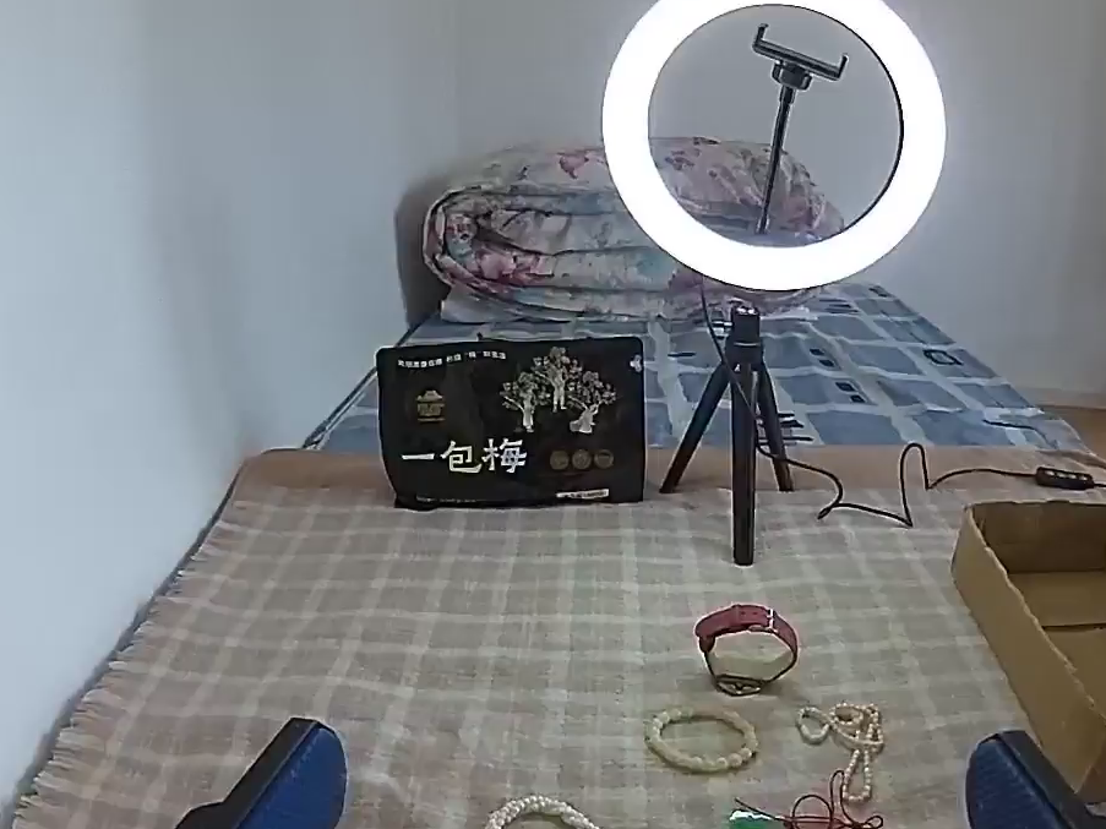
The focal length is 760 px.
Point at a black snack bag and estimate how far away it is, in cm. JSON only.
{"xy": [516, 425], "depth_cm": 63.3}
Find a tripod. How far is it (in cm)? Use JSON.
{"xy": [748, 431], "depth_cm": 59.2}
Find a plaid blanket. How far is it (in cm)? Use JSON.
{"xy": [424, 676], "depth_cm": 45.4}
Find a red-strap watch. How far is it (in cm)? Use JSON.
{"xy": [745, 648], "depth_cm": 47.4}
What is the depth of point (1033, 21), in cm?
139.4
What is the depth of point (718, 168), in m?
1.168
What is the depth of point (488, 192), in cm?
114.4
